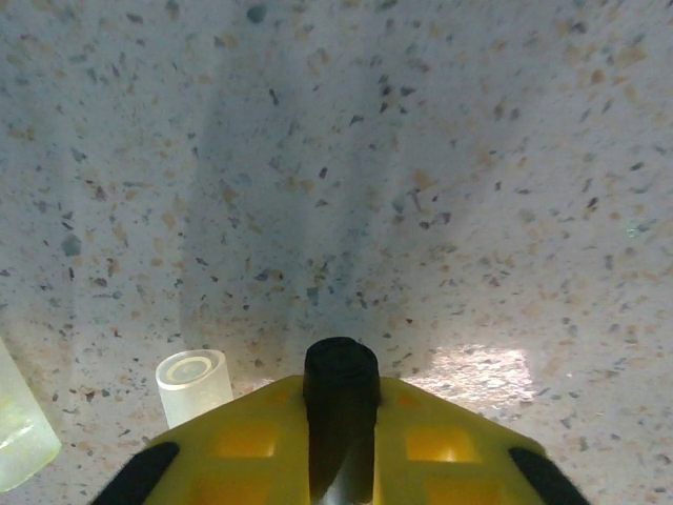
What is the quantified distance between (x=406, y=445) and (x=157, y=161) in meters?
0.07

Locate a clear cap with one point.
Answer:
(195, 384)

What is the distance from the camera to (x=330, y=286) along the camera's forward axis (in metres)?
0.09

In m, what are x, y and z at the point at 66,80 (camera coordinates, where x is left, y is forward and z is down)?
(0.053, 0.079, -0.033)

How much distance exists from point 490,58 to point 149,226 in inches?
3.03

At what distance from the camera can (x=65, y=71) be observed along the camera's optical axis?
0.08 meters

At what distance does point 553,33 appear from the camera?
0.246ft

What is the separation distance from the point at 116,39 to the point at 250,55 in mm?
26

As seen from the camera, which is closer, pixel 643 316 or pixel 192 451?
pixel 192 451

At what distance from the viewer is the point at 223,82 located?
7.9 centimetres

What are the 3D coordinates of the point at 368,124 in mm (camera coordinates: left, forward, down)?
(-6, 81, -25)

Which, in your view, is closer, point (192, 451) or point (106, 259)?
point (192, 451)

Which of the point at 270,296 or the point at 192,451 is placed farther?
the point at 270,296

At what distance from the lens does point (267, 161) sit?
0.08 meters

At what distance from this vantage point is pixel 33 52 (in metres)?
0.08

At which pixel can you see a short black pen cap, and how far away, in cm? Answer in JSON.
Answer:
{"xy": [341, 370], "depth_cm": 7.9}

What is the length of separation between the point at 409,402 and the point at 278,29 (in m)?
0.07

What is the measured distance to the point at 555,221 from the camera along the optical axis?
86mm

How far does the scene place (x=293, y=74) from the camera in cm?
7.8
